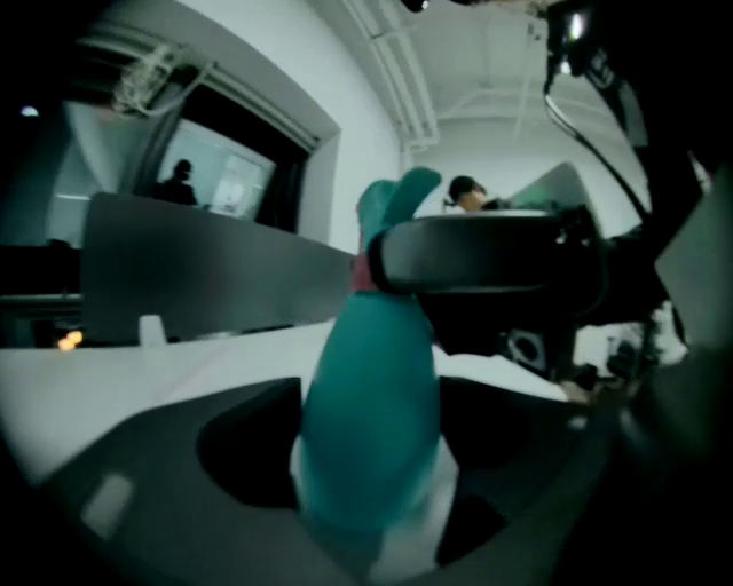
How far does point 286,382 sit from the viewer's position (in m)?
0.063

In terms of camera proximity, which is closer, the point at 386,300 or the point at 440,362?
the point at 386,300

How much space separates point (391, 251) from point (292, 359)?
0.275 meters

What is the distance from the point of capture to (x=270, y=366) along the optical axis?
233 millimetres

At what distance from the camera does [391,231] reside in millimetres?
67

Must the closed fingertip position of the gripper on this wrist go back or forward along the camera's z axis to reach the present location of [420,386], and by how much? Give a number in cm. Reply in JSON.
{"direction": "back", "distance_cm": 4.9}

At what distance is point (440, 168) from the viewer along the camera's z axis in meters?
1.761

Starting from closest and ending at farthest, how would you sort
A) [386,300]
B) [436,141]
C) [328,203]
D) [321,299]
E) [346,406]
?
[346,406] → [386,300] → [321,299] → [328,203] → [436,141]

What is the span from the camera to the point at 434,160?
1784 mm

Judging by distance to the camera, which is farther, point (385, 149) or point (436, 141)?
point (436, 141)

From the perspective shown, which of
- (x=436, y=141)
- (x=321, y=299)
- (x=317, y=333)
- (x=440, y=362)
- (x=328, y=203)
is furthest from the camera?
(x=436, y=141)

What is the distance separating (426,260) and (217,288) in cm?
37.6

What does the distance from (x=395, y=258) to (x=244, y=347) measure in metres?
0.345

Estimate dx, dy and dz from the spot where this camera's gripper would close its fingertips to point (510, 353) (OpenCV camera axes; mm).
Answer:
(115, -1, 10)

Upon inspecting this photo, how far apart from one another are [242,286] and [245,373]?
194 mm

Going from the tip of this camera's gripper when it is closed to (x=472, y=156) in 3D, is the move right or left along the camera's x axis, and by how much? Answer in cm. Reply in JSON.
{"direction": "right", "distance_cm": 125.7}

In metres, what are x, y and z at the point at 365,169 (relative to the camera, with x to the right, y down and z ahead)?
(-0.015, -0.829, 1.016)

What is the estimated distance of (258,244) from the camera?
33.4cm

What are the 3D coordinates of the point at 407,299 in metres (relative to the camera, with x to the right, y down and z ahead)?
(0.019, 0.003, 0.082)

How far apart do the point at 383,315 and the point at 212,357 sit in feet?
1.010

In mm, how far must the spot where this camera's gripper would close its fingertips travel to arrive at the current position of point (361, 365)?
58

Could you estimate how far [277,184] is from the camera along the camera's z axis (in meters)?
0.861

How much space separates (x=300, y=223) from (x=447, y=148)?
218.2 centimetres

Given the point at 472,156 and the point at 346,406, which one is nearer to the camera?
the point at 346,406

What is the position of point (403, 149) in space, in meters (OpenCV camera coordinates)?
(0.413, -1.676, 1.645)

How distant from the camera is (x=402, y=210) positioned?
7.3cm

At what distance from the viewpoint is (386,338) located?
0.246 ft
